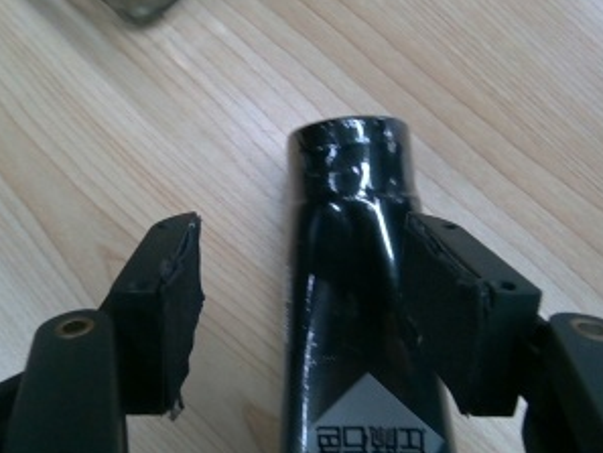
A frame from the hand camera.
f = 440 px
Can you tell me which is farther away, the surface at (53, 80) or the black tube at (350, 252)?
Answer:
That's the surface at (53, 80).
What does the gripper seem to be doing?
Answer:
It seems to be grasping or about to grasp a shiny black cylindrical object.
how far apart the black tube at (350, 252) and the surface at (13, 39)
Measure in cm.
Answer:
Just about 16.1 cm.
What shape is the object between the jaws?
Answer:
A long cylinder
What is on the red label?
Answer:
The label isn't red; it's grey or silvery, with dark characters on it.
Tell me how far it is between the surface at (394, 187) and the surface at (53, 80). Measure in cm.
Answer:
I get 13.8 cm.
